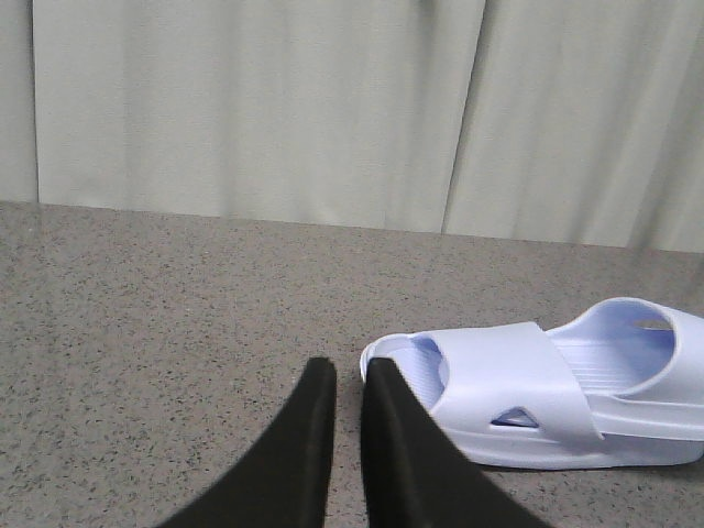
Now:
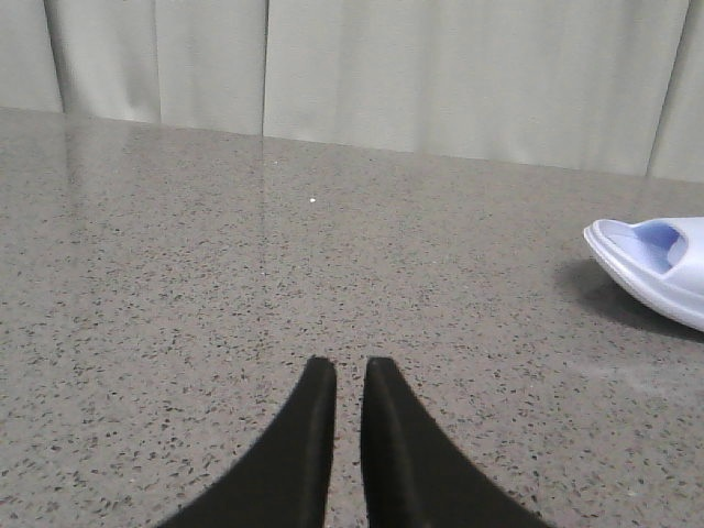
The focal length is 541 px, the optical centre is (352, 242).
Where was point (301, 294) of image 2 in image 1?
[44, 478]
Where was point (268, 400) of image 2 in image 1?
out of view
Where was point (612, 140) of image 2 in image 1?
[410, 201]
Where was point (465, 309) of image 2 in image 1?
hidden
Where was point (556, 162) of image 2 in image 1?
[361, 222]
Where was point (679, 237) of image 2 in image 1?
[445, 360]
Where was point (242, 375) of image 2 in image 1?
out of view
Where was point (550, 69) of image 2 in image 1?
[350, 136]
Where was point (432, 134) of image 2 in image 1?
[238, 197]
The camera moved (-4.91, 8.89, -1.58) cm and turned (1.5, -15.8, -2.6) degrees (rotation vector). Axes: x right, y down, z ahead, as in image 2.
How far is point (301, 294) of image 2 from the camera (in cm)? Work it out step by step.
Match in image 1: (44, 478)
Lens distortion: small
With the camera's turn undone = (44, 478) rotated by (-1.5, 15.8, 2.6) degrees = (207, 459)
Parallax in y = 459 - 294 = 165 px
Pixels from centre = 459 - 242 = 217 px
Depth = (focal length * move down - pixels from centre * move ahead) / parallax = (541 * 8.89 - 217 * (-1.58)) / 165 = (4809.49 - (-342.86)) / 165 = 5152.35 / 165 = 31.2 cm
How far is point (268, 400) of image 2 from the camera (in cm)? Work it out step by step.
Match in image 1: out of view, so can't triangulate
Depth by eye ~ 23.2 cm
